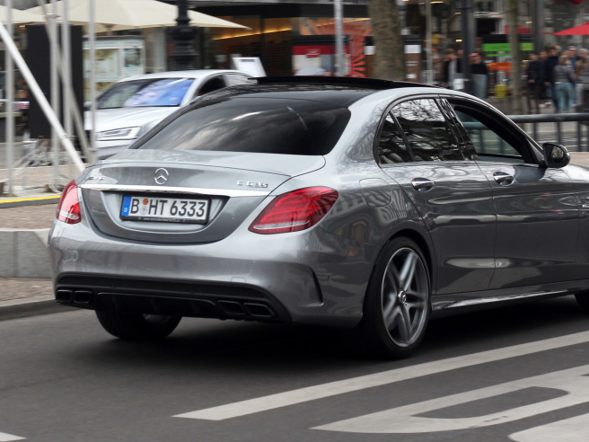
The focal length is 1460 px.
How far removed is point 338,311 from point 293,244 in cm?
44

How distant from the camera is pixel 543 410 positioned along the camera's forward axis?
6.48 meters

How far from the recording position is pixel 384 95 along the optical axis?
318 inches

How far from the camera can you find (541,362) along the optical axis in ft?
25.2

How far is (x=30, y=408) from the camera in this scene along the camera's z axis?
670cm

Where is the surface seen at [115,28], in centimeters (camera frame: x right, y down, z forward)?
(-396, -425, 3218)

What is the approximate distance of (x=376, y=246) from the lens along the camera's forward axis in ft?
24.3

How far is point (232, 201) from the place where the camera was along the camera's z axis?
23.6 ft

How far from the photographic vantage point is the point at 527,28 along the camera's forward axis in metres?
52.2

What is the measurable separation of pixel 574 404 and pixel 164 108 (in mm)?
14399

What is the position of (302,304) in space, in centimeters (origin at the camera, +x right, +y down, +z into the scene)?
(4, 40, 708)

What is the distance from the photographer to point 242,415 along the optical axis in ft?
21.2

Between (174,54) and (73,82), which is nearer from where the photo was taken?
(73,82)

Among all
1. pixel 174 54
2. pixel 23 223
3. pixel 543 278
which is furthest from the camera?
pixel 174 54

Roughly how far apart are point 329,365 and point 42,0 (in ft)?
24.5

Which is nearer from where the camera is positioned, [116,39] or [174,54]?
[174,54]

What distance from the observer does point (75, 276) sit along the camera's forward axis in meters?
7.55

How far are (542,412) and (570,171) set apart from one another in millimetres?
3100

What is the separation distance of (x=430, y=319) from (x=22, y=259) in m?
3.84

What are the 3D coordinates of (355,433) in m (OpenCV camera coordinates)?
(0.25, 0.87, 6.07)

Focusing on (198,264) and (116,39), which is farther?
(116,39)

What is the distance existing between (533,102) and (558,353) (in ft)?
103

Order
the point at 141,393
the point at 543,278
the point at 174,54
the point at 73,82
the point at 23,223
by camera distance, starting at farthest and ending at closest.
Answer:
the point at 174,54
the point at 73,82
the point at 23,223
the point at 543,278
the point at 141,393
